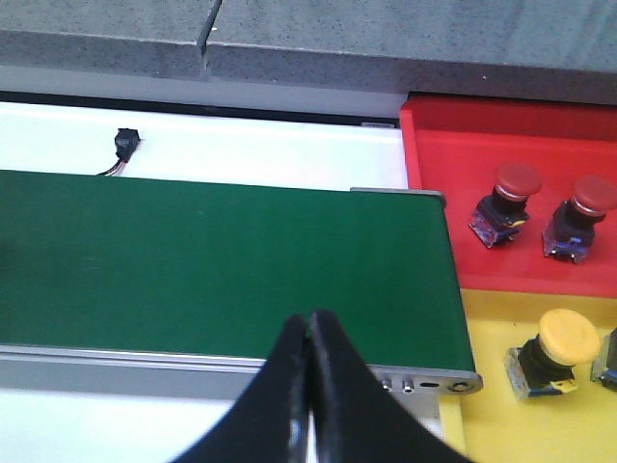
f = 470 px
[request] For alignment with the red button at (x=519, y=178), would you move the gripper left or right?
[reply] To line up with the red button at (x=519, y=178), the gripper must shift right.
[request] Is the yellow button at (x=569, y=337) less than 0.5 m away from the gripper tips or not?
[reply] yes
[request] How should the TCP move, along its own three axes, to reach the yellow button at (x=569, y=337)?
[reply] The TCP reaches the yellow button at (x=569, y=337) after a tool-frame translation of 0.162 m right, 0.104 m down and 0.160 m forward.
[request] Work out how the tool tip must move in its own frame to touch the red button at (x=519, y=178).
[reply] In the tool frame, the offset from the fingertips to the red button at (x=519, y=178) is 0.171 m right, 0.035 m down and 0.284 m forward.
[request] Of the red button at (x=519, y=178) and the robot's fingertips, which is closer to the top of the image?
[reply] The red button at (x=519, y=178) is closer to the top edge than the robot's fingertips.
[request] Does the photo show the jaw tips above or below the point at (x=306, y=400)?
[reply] The jaw tips appear above the point at (x=306, y=400) in the photo.
